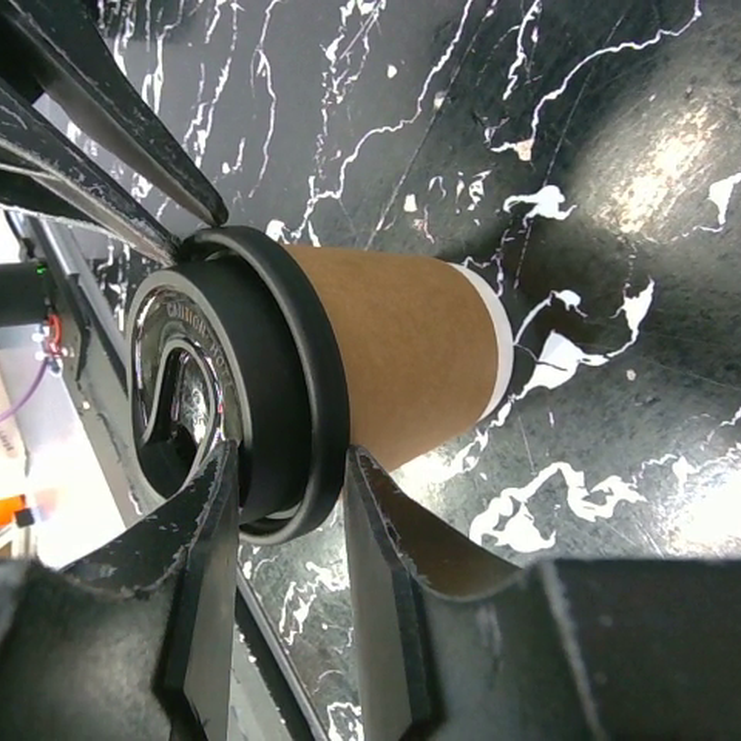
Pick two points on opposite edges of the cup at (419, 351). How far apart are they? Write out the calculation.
True size ≈ 5.9 cm
Edge pixels: (388, 254), (448, 439)
Size in pixels = √((448 - 388)² + (439 - 254)²) = 194 px
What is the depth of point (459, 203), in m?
0.208
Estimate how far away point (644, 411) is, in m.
0.168
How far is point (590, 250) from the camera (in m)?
0.173
